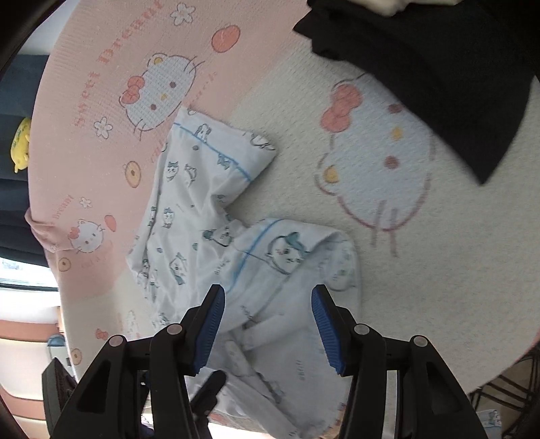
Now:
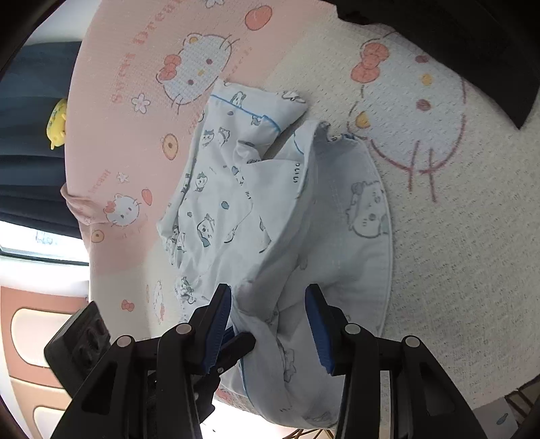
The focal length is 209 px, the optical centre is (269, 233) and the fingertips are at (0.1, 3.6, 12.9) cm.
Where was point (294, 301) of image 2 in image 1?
[268, 340]
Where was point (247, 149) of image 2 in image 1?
[217, 197]
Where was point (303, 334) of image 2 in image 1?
[284, 367]
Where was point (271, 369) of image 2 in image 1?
[260, 394]
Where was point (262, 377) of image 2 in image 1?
[255, 400]
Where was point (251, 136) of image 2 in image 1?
[223, 187]
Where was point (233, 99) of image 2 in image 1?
[198, 131]
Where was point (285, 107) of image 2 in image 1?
[255, 154]
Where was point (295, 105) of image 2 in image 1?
[265, 152]
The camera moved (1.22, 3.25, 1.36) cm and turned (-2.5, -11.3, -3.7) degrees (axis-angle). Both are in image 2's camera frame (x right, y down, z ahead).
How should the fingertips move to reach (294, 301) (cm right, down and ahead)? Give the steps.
Match in image 1: (268, 340)
Lens distortion: too large to triangulate
Depth by eye ≈ 13.9 cm
Right of the camera ≈ 1.7 cm
Down from the camera ≈ 4.7 cm
From the fingertips = (right, down, depth) − fingertips = (1.7, 4.7, 13.9) − (0.1, 3.6, 12.9) = (1.6, 1.1, 1.0) cm
Between the fingers? maybe
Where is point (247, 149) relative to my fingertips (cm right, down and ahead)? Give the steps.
Match in image 1: (217, 197)
Lens distortion: too large to triangulate
Depth by eye ≈ 17.2 cm
Right of the camera ≈ -2.0 cm
Down from the camera ≈ -7.4 cm
From the fingertips = (right, down, depth) − fingertips = (-2.0, -7.4, 17.2) − (0.1, 3.6, 12.9) = (-2.1, -11.0, 4.3) cm
Between the fingers? no
